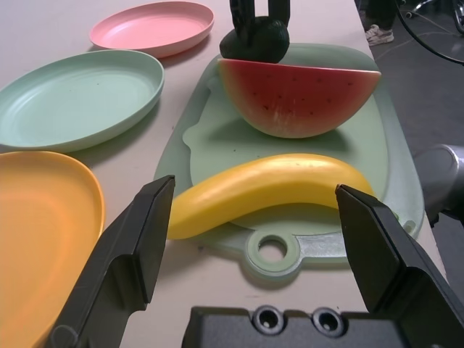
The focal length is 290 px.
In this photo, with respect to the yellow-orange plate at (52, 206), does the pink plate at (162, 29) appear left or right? right
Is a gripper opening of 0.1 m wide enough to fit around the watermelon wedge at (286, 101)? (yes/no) Yes
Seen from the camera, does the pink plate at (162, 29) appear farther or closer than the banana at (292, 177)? farther
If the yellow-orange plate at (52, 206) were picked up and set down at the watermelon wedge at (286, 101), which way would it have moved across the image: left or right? right
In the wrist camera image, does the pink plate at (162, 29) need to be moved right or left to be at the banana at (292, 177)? right
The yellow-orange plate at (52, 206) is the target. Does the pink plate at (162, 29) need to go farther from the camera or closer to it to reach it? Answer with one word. closer
